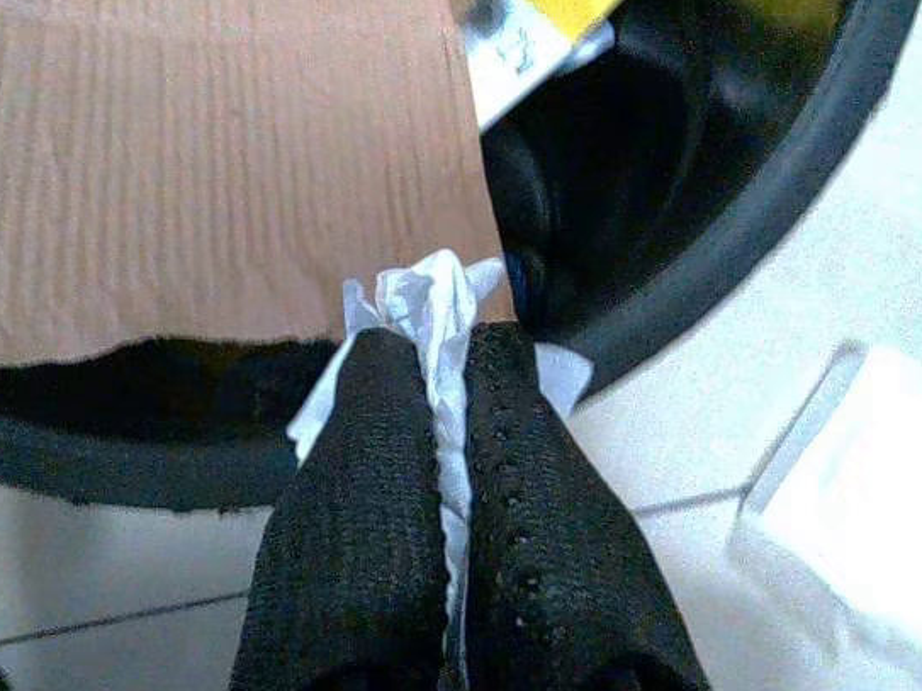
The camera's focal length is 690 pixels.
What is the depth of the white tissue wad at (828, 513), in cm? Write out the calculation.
Physical size ≈ 14.5 cm
Endpoints: (828, 370), (828, 647)
Apparent size = 647 − 370 = 277 px
Distance from the camera = focal length × physical size ÷ apparent size = 690 × 14.5 ÷ 277 = 36.1 cm
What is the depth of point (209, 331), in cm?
15.3
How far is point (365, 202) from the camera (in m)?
0.183
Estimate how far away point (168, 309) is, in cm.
15.4
